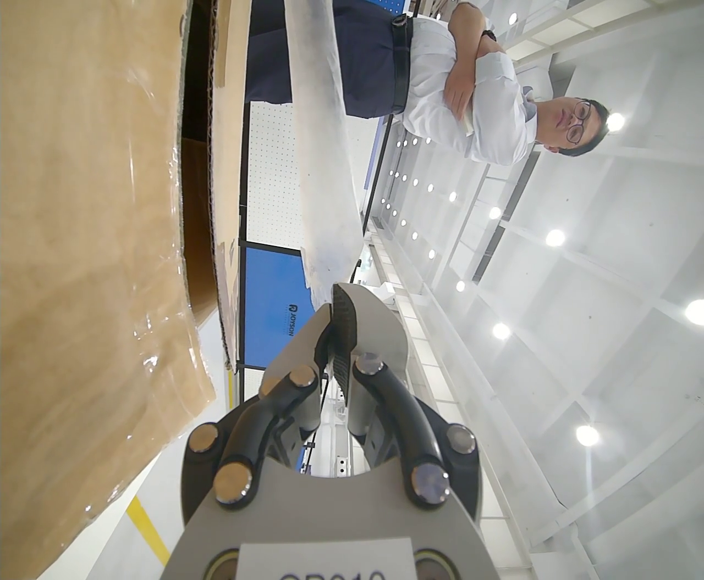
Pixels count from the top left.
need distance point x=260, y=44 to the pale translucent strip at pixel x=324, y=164 84.2cm
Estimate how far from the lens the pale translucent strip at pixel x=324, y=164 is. 12.8cm
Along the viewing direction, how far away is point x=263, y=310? 275.9cm
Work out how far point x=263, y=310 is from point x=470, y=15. 260.8cm
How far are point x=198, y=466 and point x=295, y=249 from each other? 245.7cm
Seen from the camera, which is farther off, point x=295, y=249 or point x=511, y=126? point x=295, y=249
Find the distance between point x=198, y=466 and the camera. 6.2cm
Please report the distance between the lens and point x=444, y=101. 71.7cm
